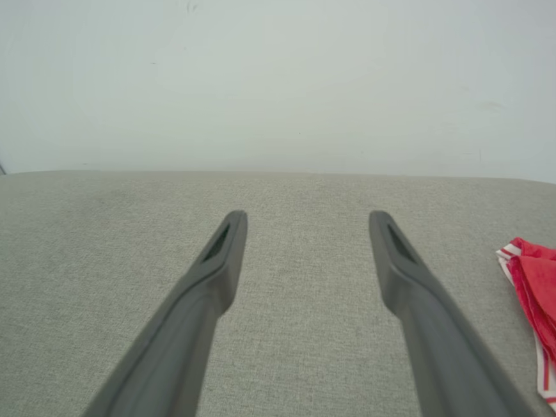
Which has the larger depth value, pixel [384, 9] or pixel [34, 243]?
Pixel [384, 9]
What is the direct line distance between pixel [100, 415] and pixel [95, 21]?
Approximately 769 millimetres
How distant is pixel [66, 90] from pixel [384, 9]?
Approximately 689 millimetres
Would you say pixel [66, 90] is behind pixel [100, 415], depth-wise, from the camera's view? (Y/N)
Y
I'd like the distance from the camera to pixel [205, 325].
Approximately 75 millimetres
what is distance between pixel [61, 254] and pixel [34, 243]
Approximately 57 millimetres
